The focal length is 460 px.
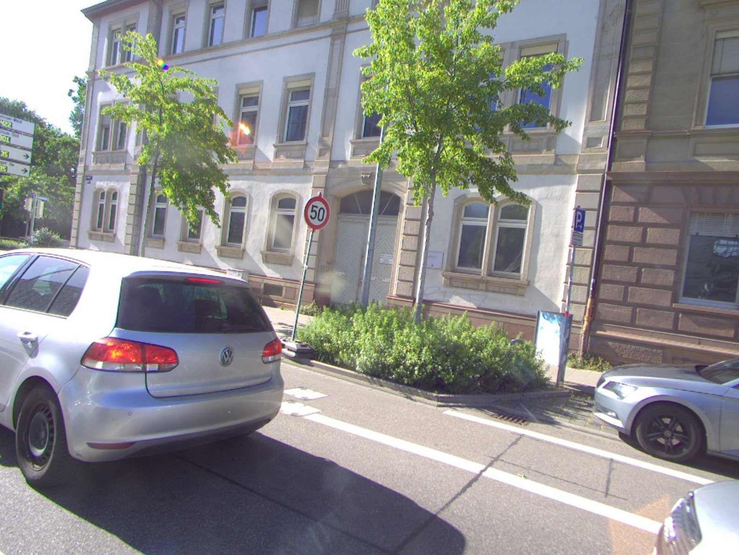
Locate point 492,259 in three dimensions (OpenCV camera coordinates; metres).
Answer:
(3.26, -0.45, 11.97)

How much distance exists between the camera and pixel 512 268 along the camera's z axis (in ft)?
38.5

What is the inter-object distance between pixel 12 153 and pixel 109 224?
439 cm

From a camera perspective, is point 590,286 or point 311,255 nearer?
point 590,286

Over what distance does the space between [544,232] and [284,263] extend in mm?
8600

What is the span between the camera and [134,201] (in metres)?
20.2

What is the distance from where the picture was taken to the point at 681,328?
944cm

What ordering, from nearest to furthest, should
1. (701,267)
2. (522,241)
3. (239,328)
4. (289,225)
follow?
1. (239,328)
2. (701,267)
3. (522,241)
4. (289,225)

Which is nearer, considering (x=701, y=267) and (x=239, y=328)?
(x=239, y=328)

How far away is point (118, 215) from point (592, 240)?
19.7 metres

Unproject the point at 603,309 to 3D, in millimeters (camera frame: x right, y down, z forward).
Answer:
(5367, 708, 10231)

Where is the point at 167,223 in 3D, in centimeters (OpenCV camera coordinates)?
(-841, -218, 1938)

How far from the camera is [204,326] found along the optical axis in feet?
10.5

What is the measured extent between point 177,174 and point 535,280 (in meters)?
9.63

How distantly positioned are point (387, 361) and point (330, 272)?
8.14 m

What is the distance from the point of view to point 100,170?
21913 millimetres

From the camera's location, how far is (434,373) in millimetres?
7093

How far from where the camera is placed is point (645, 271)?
388 inches

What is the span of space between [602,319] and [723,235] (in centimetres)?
285

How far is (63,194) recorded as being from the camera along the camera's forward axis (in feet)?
167

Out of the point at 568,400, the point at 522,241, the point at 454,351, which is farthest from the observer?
the point at 522,241

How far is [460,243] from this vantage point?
1253cm

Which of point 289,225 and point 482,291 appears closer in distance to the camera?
point 482,291
